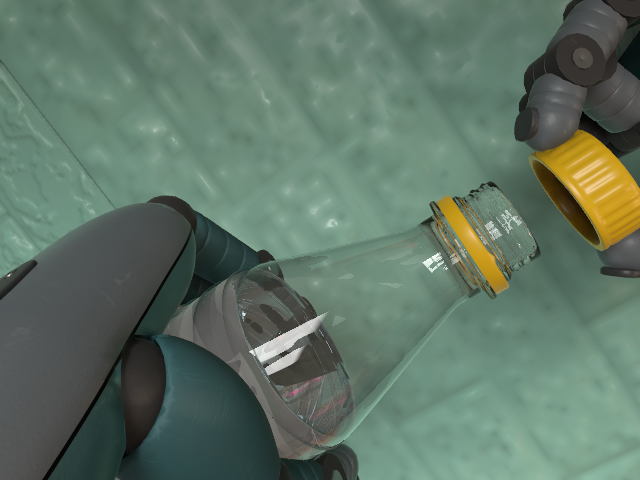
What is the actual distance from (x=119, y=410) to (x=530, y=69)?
13.0 cm

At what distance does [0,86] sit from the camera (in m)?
0.367

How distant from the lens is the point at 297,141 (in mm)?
345

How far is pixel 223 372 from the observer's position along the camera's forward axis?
10.3 cm

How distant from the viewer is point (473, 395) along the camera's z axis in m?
0.372

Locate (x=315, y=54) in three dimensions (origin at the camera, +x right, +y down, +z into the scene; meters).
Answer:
(-0.003, -0.125, 0.329)

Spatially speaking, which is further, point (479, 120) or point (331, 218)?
point (331, 218)

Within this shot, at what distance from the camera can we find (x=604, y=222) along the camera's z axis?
0.386ft

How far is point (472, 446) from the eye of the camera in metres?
0.383

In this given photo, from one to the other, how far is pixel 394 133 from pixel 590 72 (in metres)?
0.213

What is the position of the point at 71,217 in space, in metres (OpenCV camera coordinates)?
(-0.195, -0.018, 0.384)

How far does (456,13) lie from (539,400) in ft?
0.920

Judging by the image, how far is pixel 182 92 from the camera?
348mm

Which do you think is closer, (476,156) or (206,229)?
(206,229)

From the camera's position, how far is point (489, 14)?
1.013ft

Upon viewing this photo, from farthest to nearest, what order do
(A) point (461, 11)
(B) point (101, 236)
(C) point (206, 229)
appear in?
(A) point (461, 11) > (C) point (206, 229) > (B) point (101, 236)

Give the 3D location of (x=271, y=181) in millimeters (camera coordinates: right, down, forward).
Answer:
(-35, -42, 354)

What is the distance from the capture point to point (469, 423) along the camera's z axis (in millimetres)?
378

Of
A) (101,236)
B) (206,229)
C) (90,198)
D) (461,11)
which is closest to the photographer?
(101,236)

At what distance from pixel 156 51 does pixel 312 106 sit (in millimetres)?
117

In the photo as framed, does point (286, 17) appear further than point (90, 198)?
No

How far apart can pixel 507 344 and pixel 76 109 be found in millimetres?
361

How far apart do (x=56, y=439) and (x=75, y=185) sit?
348mm
